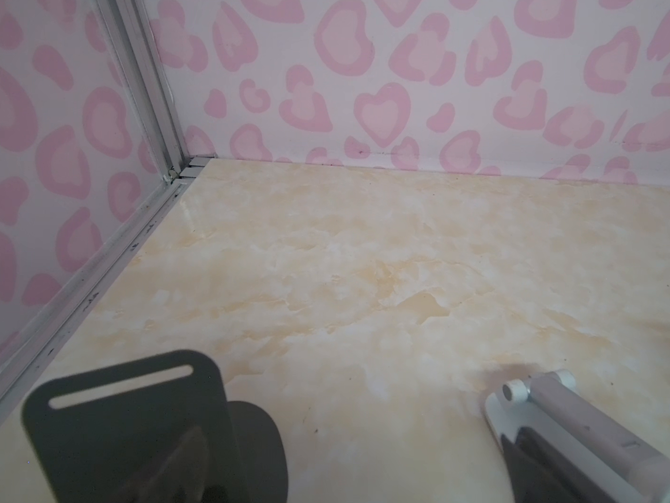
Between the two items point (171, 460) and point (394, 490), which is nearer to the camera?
point (171, 460)

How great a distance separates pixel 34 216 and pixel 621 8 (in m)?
0.619

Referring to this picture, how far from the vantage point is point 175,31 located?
39.7 centimetres

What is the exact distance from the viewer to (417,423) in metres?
0.192

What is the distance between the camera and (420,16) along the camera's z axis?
357mm

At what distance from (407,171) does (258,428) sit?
13.27 inches

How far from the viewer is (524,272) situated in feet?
0.936

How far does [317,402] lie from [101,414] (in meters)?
0.122

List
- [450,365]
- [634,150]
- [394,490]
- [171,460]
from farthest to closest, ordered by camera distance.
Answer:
[634,150]
[450,365]
[394,490]
[171,460]

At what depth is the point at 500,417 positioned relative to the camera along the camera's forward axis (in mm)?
185

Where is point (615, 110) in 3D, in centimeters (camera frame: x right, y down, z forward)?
(35.5, -16.6, 38.4)

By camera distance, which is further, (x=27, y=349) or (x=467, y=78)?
(x=467, y=78)

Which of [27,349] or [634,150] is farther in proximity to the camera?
[634,150]

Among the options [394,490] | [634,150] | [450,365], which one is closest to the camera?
[394,490]

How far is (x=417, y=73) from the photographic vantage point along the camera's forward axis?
0.389 m

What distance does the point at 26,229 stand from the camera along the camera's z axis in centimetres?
30.5

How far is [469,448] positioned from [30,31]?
18.33 inches

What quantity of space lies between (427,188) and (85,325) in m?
0.357

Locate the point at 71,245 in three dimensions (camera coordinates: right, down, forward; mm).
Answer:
(-269, -5, 347)

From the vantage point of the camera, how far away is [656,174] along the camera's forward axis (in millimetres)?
422

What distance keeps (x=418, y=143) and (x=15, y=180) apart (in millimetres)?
423

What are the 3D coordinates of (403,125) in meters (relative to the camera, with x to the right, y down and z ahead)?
(0.094, -0.156, 0.427)

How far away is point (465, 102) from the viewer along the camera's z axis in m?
0.401
